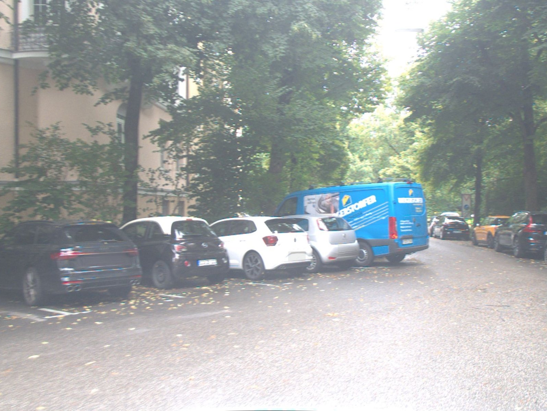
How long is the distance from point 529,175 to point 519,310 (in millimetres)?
21795

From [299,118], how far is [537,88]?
1664 cm

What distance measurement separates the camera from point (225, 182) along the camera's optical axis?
1768 cm

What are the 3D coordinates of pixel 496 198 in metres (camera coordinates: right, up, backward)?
(13.96, 0.43, -34.72)

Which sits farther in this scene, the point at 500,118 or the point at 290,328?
the point at 500,118

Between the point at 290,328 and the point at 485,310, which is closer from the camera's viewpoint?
the point at 290,328

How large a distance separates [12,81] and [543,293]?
1718 centimetres

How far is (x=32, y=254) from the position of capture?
9149mm

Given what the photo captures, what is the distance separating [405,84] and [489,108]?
5171 millimetres

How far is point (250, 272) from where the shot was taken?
13.0m

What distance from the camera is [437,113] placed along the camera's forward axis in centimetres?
2986

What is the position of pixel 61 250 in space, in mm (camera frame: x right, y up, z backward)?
(-3482, -697, -9044)

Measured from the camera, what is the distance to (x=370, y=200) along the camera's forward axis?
15.7 metres

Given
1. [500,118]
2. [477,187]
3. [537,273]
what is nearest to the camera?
[537,273]

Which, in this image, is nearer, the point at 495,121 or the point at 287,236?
the point at 287,236

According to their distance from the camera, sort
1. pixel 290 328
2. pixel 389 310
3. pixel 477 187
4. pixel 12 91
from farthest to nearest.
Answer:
pixel 477 187 > pixel 12 91 > pixel 389 310 > pixel 290 328

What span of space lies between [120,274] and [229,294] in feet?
6.83

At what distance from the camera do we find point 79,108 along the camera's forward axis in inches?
754

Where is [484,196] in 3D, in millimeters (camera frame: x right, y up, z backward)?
(12834, 533, -33640)

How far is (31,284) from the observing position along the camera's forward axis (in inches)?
368

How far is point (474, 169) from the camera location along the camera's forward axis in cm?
4016

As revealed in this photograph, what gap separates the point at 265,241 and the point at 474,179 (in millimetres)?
30940

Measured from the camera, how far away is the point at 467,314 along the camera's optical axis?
849cm
